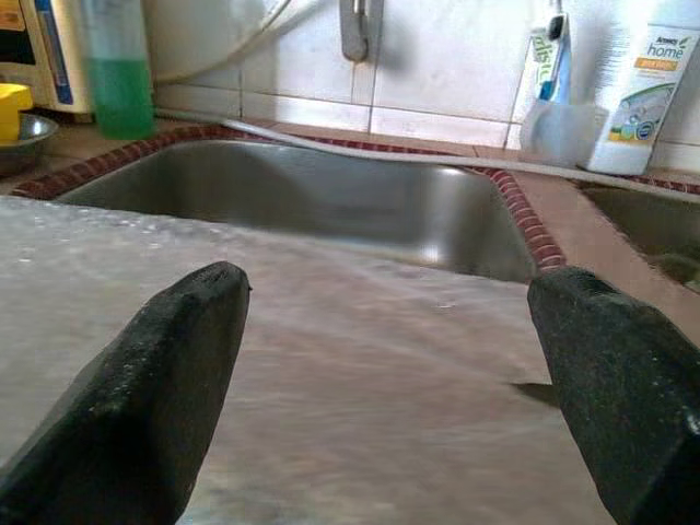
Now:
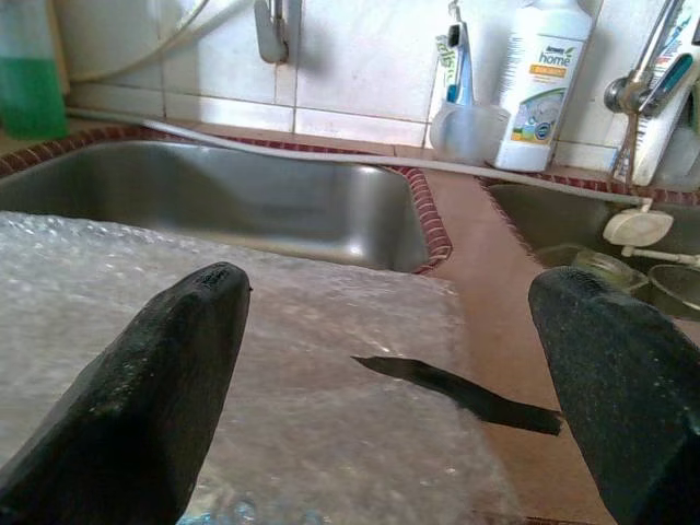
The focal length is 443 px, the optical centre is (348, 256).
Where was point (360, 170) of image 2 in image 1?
[441, 171]
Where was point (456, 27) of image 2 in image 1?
[559, 19]
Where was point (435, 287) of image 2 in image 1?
hidden
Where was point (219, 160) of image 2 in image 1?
[295, 159]
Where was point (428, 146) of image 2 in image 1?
[510, 146]
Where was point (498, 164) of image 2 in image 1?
[591, 166]
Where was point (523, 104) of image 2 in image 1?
[624, 101]
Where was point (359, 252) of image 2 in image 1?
[437, 254]
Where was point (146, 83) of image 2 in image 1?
[224, 83]
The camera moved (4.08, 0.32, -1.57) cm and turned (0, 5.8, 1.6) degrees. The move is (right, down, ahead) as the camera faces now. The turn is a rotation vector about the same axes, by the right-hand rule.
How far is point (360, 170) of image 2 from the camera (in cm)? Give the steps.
Match in image 1: (441, 171)
Lens distortion: small
Without the rotation = (441, 171) rotated by (0, -5.8, -1.6) degrees = (393, 170)
Shift in x = 393 - 360 = 33 px
Pixels from centre = 393 - 348 = 45 px
Depth = (focal length × move right - pixels from centre × move ahead) / shift = (443 × 4.08 - 45 × (-1.57)) / 33 = (1807.44 - (-70.65)) / 33 = 1878.09 / 33 = 56.9 cm
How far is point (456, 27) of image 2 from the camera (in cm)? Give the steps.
Match in image 1: (559, 19)
Lens distortion: small
Without the rotation = (559, 19) rotated by (0, -5.8, -1.6) degrees = (500, 24)
Shift in x = 500 - 456 = 44 px
Pixels from centre = 500 - 348 = 152 px
Depth = (focal length × move right - pixels from centre × move ahead) / shift = (443 × 4.08 - 152 × (-1.57)) / 44 = (1807.44 - (-238.64)) / 44 = 2046.08 / 44 = 46.5 cm
